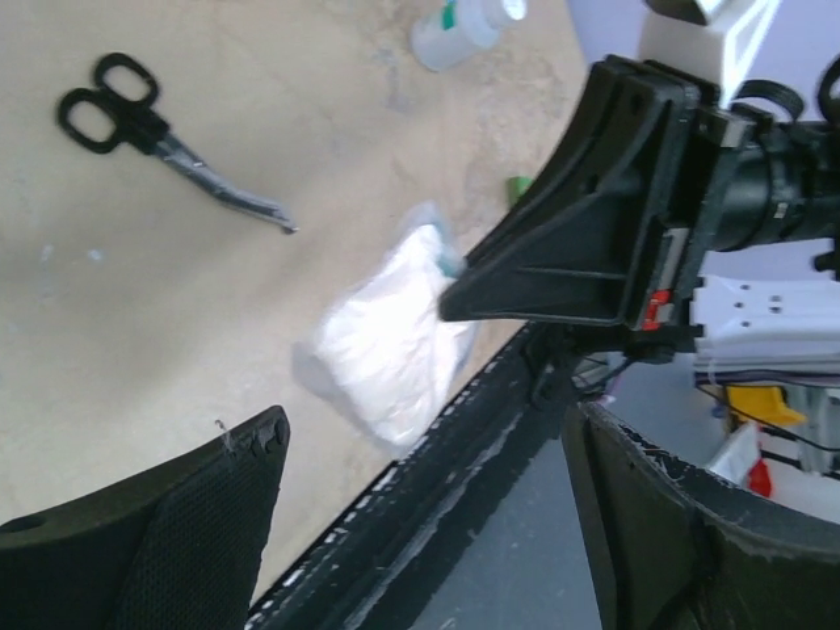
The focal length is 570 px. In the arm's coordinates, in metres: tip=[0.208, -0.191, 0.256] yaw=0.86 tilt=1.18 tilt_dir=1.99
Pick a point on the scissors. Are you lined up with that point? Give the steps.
Scissors: at (143, 127)
Spot straight below the gripper: (132, 411)
Error right in the image ≈ -0.013 m
Error up in the image ≈ 0.162 m
Image right, in the arm's axes = (cos(yaw), sin(yaw)) = (cos(0.86), sin(0.86)) = (0.652, 0.758)
Image up, in the arm's axes = (-sin(yaw), cos(yaw)) = (-0.758, 0.652)
Move = error right × image right + error up × image up = -0.013 × (0.652, 0.758) + 0.162 × (-0.758, 0.652) = (-0.131, 0.096) m
Target = tip + move = (0.208, -0.191) + (-0.131, 0.096) = (0.077, -0.095) m
Length of the move = √((-0.131)² + 0.096²) = 0.162 m
Lined up (within 0.02 m)? 0.162 ≥ 0.02, so no
